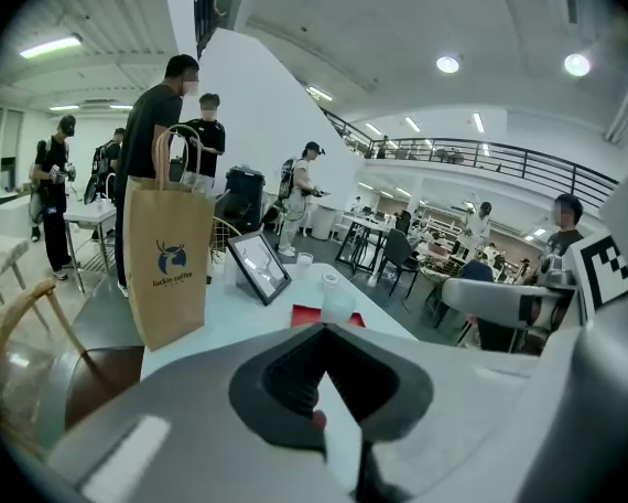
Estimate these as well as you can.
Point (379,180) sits 4.71 m from the camera.
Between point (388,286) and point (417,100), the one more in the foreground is point (388,286).
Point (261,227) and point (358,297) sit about 2.34 m from each other.
